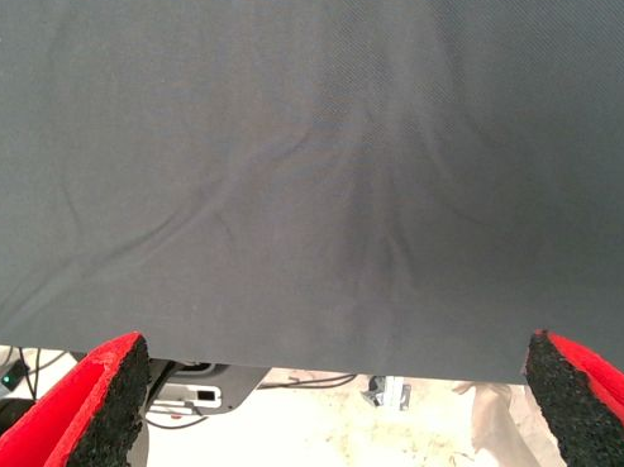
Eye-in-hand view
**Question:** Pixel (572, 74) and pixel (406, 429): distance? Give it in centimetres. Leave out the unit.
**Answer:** 162.3

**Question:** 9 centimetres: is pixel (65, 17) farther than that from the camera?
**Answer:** yep

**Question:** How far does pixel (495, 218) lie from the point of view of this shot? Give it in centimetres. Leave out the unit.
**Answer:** 23.7

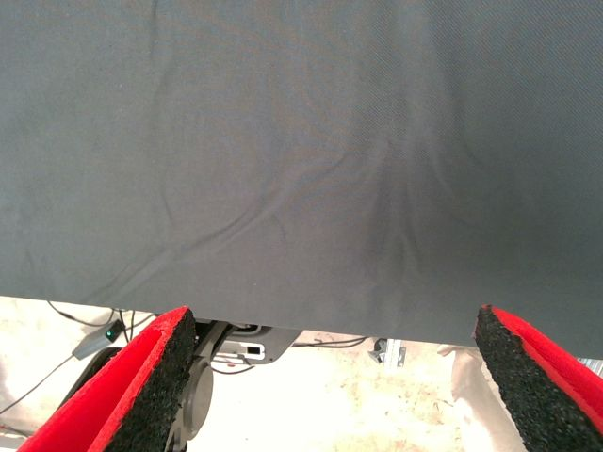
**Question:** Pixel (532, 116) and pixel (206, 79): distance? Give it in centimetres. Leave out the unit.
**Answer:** 18.6

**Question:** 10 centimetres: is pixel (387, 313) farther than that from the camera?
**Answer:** yep

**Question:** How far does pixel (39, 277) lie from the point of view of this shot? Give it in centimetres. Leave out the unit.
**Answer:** 28.3

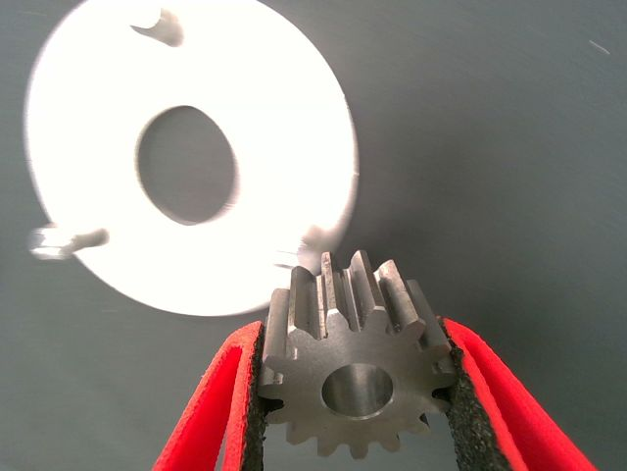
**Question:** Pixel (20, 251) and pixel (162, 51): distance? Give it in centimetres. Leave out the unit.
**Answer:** 12.3

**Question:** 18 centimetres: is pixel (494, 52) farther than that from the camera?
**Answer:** nope

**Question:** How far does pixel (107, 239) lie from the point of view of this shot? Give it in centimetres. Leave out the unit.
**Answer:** 16.7

